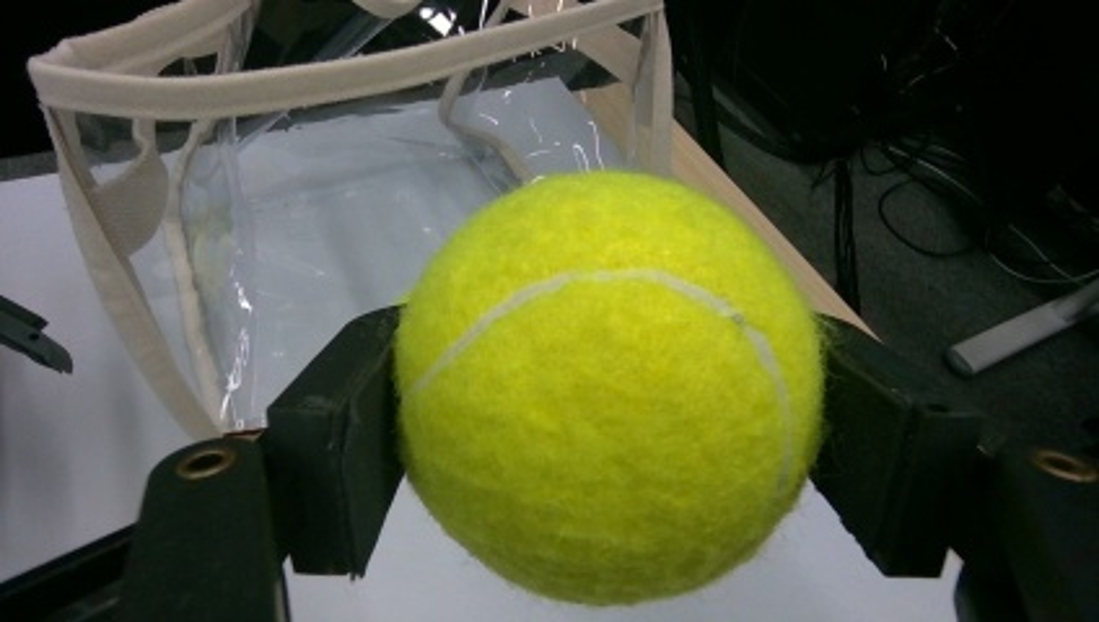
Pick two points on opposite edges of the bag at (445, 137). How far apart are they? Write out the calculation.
True span ≈ 23.5 cm
Opposite edges: (87, 260), (671, 61)
Span in the image = √((671 − 87)² + (260 − 61)²) = 617 px
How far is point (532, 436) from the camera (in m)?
0.053
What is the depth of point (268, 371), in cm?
32.5
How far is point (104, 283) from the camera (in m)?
0.174
